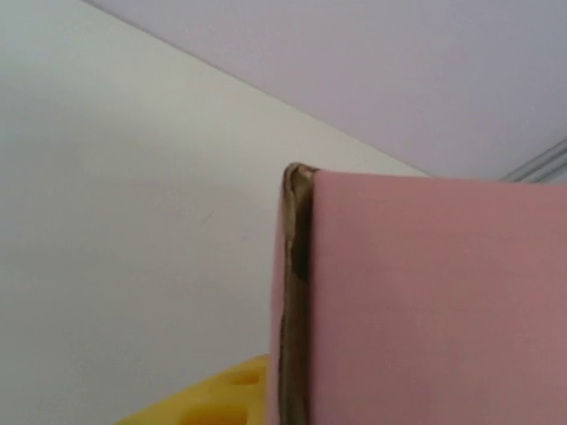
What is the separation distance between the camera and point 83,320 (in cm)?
30.6

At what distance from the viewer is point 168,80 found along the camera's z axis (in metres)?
0.49

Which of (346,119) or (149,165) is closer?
(149,165)

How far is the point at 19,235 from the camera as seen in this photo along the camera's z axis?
31.0 centimetres

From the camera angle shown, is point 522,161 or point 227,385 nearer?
point 227,385

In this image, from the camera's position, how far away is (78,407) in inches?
10.92

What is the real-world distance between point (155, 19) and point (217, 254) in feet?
0.91

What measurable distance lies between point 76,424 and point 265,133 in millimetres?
368

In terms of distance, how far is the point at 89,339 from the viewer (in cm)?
30.2

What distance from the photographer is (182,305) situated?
0.36 metres

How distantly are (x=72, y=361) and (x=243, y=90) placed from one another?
1.269 ft

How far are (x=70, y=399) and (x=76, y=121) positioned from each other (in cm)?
22.3

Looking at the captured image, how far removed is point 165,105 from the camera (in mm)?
470

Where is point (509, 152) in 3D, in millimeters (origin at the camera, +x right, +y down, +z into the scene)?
(385, -102, 775)

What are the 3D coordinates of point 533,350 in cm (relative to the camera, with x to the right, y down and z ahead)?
(2.7, 1.5, 4.9)

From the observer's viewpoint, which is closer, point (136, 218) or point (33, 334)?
point (33, 334)

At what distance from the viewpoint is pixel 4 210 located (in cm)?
31.2

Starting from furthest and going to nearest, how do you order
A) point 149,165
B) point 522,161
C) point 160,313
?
point 522,161 > point 149,165 > point 160,313

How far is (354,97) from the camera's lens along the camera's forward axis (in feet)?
2.07

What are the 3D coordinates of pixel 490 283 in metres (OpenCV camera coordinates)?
(0.024, 0.008, 0.052)

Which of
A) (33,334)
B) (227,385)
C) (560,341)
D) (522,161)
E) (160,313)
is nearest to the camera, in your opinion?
(560,341)

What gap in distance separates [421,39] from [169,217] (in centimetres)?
38.3

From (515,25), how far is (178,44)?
411 mm
